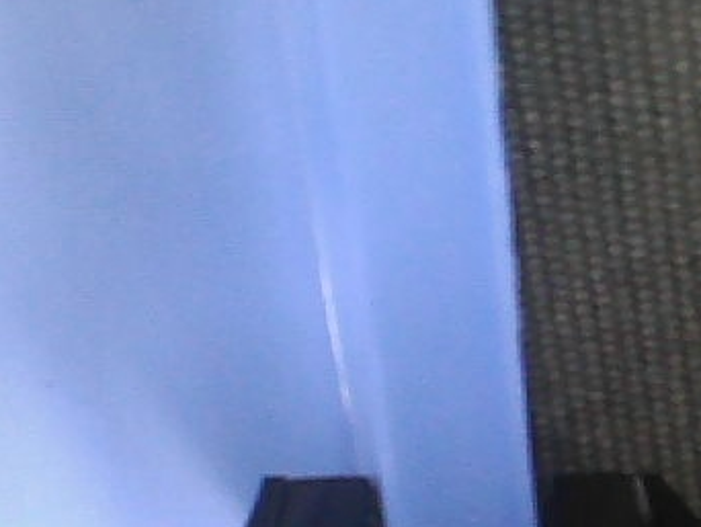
Q: Report the point-to-point distance between pixel column 316, row 337 and pixel column 673, row 107. (in centimetres) Round it.
A: I'd say 5cm.
Q: Report the point-to-point distance between pixel column 62, row 374 and pixel column 74, row 142. (in centimetres) Round it.
A: I'd say 3cm.
Q: Report the point-to-point distance between pixel column 505, row 232 and pixel column 13, row 493. (in centimetres) Round it.
A: I'd say 8cm.
Q: What depth does the camera see pixel column 673, row 107 at in centimetres? Round it.
A: Around 11cm.
Q: Is pixel column 316, row 337 further away from the camera than pixel column 505, row 232? Yes or no?
A: Yes
Q: I'd like the distance from the camera to pixel column 62, row 374. (in centimetres) Round it.
A: 12cm, roughly.
